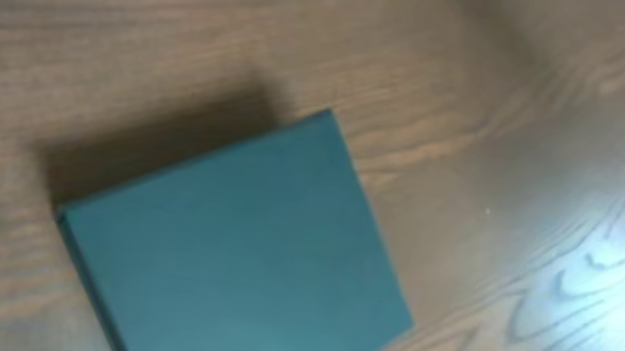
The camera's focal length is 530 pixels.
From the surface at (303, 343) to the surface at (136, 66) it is 9.9 in.
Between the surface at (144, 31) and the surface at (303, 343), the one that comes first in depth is the surface at (303, 343).
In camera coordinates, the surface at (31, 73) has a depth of 14.9 in.
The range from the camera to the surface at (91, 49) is 15.8 in.
